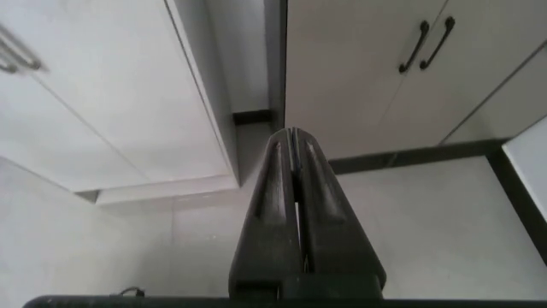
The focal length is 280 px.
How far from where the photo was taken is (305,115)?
2.626 ft

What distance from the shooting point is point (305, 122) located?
82.9cm

